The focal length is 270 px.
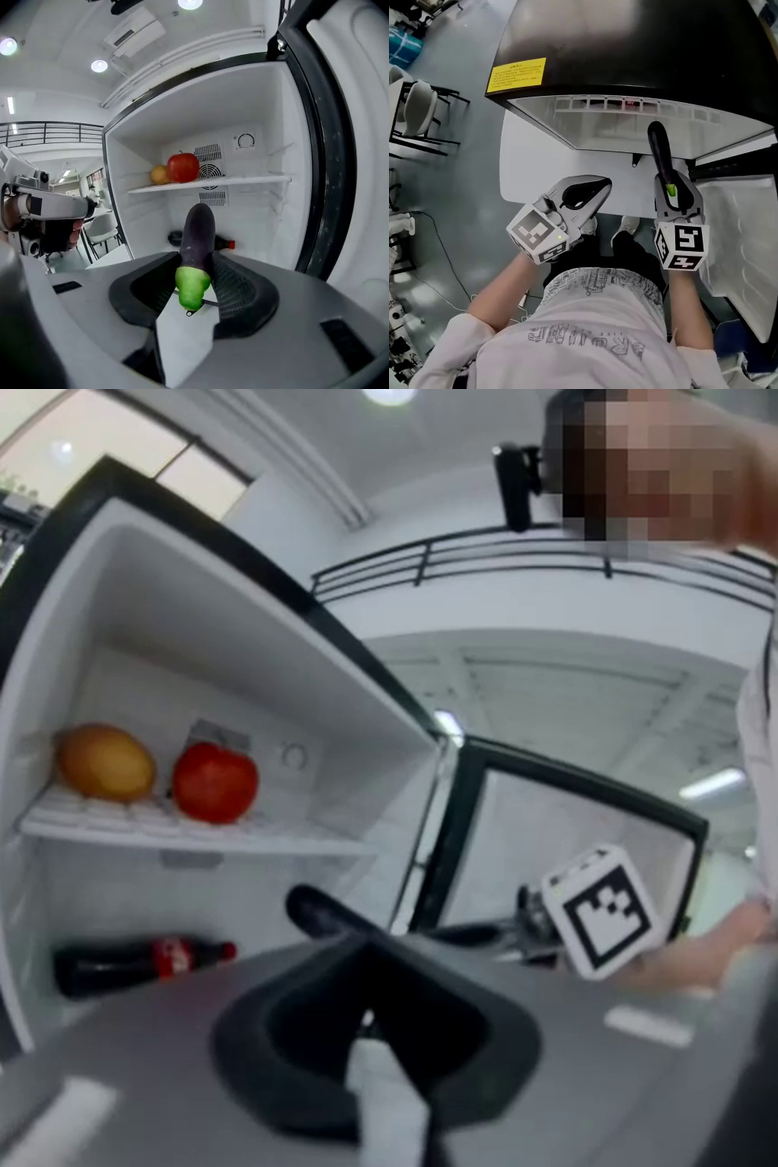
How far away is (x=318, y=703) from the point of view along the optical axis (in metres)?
0.28

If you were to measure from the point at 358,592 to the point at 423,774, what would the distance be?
9.588 feet

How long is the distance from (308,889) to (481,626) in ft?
6.32

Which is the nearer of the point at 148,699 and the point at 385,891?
the point at 148,699

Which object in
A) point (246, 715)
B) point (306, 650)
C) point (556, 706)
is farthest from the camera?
point (556, 706)

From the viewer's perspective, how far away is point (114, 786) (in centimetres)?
15.0

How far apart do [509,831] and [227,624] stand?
353mm

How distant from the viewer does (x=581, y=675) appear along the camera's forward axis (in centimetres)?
207.5

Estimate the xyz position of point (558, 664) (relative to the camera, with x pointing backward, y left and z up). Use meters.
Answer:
(-2.092, -1.446, 0.975)

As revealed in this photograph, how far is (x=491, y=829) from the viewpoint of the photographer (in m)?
0.33

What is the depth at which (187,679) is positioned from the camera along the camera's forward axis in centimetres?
26.1

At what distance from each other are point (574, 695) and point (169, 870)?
10.141 feet

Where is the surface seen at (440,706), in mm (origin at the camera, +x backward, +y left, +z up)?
(-3306, -635, 879)

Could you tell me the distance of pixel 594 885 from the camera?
0.14 m

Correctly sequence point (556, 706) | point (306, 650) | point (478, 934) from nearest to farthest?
point (306, 650)
point (478, 934)
point (556, 706)

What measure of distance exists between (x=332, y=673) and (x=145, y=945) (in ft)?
1.27

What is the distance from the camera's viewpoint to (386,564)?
2.41m

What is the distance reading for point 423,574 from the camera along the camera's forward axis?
2.21 meters

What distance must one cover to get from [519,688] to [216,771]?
2962 millimetres

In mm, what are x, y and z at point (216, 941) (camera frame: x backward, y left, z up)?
(-328, 264, -252)

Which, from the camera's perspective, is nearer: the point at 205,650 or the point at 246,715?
the point at 205,650

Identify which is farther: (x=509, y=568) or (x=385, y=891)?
(x=509, y=568)

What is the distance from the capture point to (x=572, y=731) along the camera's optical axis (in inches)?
116.79
